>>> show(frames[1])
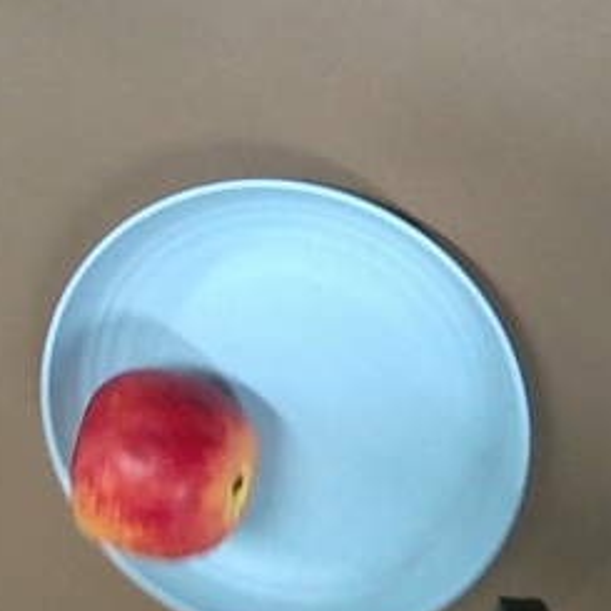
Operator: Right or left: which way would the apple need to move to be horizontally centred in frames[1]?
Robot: Right
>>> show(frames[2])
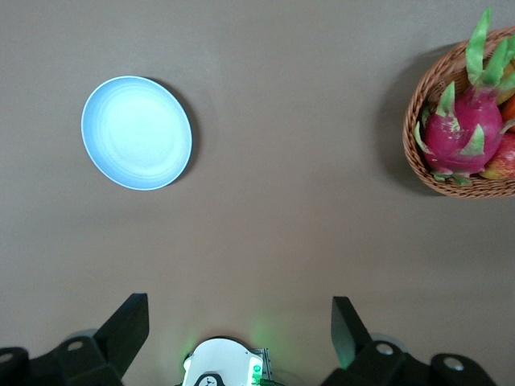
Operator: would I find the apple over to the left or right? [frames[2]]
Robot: Right
